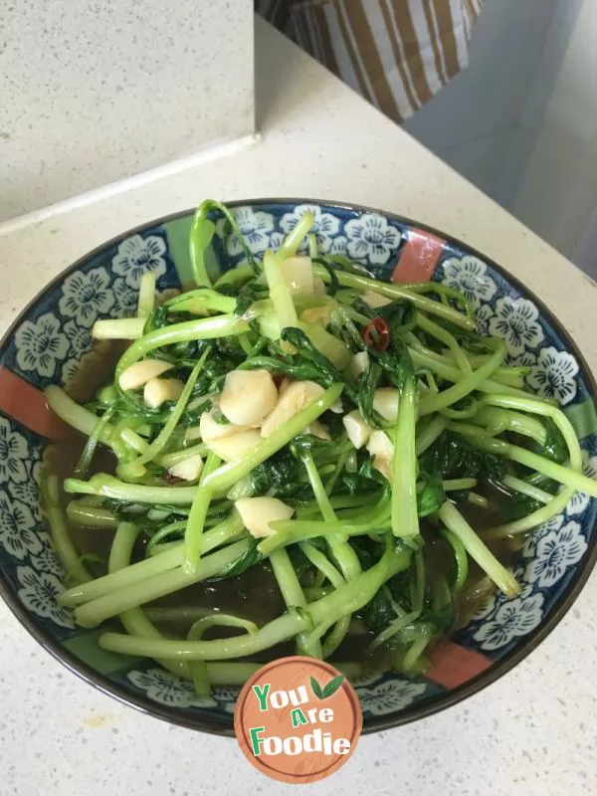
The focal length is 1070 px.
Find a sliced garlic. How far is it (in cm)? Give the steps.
Location: (291, 404)
Opposite edges: (261, 433), (314, 382)
Span in pixels = √((314 - 261)² + (433 - 382)²) = 74 px
Physical span ≈ 2.5 cm
Depth = focal length · physical span / span in pixels = 1070 · 2.5 / 74 = 36.1 cm
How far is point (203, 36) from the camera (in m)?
0.474
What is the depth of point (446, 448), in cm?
40.1
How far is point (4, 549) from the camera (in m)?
0.353
